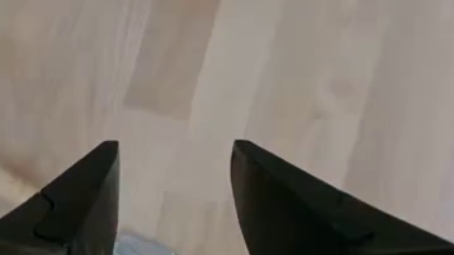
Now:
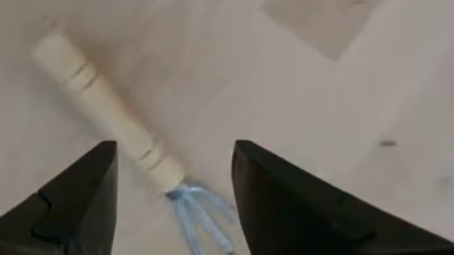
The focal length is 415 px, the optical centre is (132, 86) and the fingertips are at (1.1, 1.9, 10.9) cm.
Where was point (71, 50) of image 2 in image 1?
[2, 172]
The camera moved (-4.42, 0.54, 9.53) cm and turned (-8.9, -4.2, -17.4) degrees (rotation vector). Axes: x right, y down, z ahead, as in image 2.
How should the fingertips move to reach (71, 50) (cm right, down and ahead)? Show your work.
Match in image 1: (2, 172)
Lens distortion: small
With the camera's turn undone = (2, 172) rotated by (8.9, 4.2, 17.4) degrees = (26, 70)
Disparity in x = 26 - 71 = -45 px
Pixels from centre = 26 - 132 = -106 px
Depth = (focal length × move right - pixels from centre × move ahead) / disparity = (415 × (-4.42) - (-106) × 9.53) / (-45) = (-1834.3 - (-1010.18)) / (-45) = -824.12 / (-45) = 18.3 cm
Right of the camera = (x - centre x) × depth / focal length = (71 - 132) × 18.3 / 415 = -2.7 cm
Down from the camera = (y - centre y) × depth / focal length = (50 - 86) × 18.3 / 415 = -1.6 cm
From the fingertips = (right, down, depth) - fingertips = (-2.7, -1.6, 18.3) - (1.1, 1.9, 10.9) = (-3.8, -3.5, 7.4) cm
Would closing now pinch that exact spot? no
